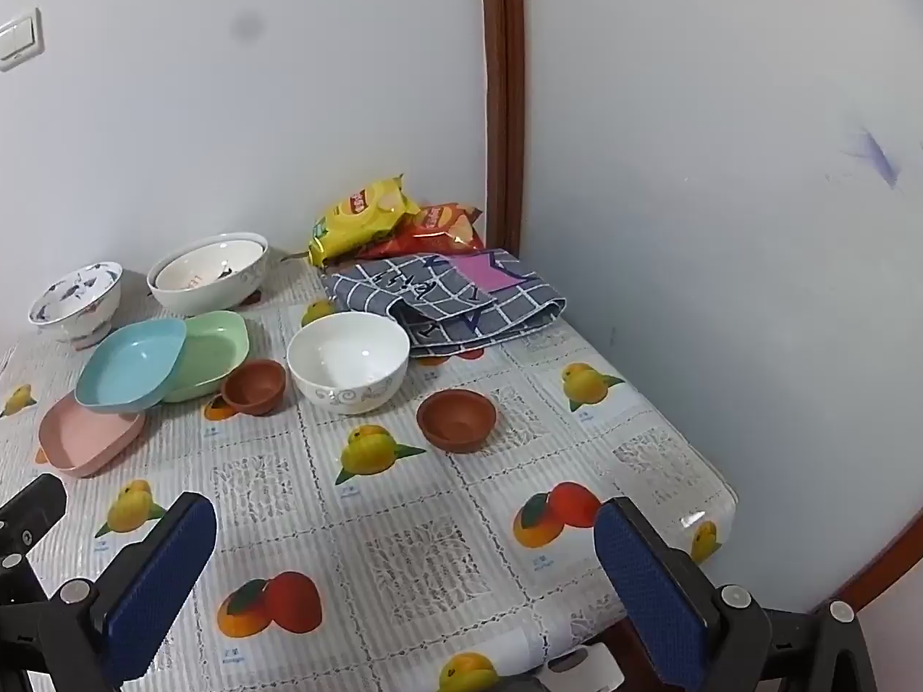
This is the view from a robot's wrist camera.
Question: distance the wider bowl at pixel (129, 372) and the small cup at pixel (253, 389)
(in mm) Use a full sentence.
Answer: Between the wider bowl at pixel (129, 372) and the small cup at pixel (253, 389), the distance is 166 millimetres.

Question: What is the depth value of the small cup at pixel (253, 389), in mm? Use a full sentence.
Answer: In this image, the depth of the small cup at pixel (253, 389) is roughly 472 millimetres.

Question: What would the cloth at pixel (454, 304) measure tip to tip, in mm? Use a full sentence.
Answer: The maximum extent of the cloth at pixel (454, 304) is roughly 249 millimetres.

